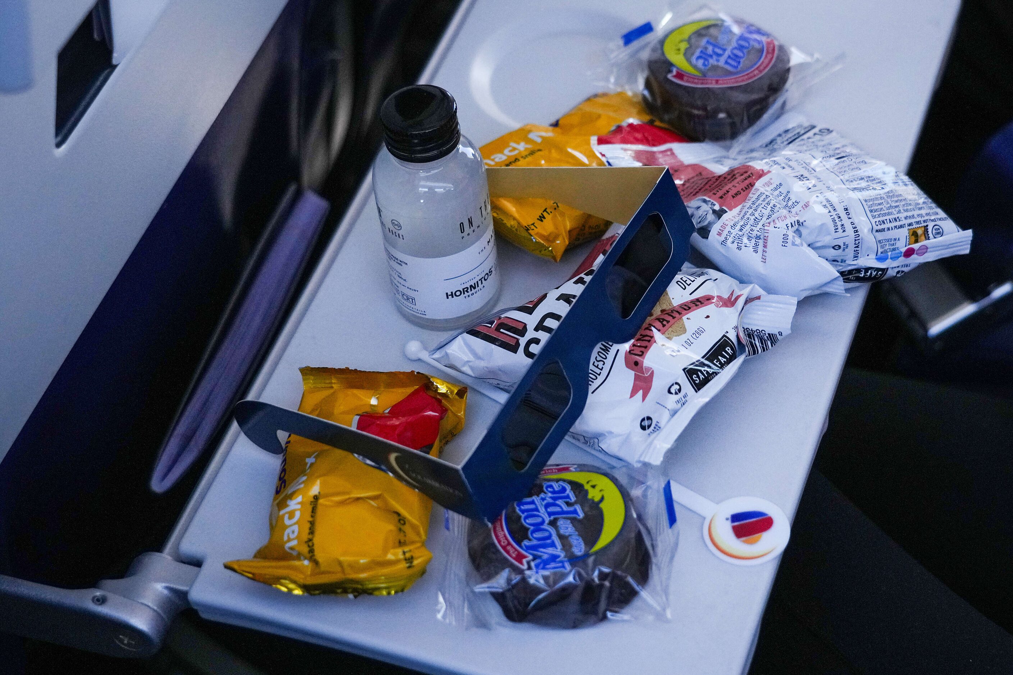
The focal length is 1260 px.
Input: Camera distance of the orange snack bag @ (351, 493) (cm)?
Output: 45.9 centimetres
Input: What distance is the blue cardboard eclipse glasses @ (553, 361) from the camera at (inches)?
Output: 18.0 inches
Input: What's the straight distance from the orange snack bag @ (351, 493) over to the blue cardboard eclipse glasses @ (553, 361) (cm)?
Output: 8.8 centimetres
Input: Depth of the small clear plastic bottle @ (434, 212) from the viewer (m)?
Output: 0.491 metres
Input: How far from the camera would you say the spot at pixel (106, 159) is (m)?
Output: 0.464 metres
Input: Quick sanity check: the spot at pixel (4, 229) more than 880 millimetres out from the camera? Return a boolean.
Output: false
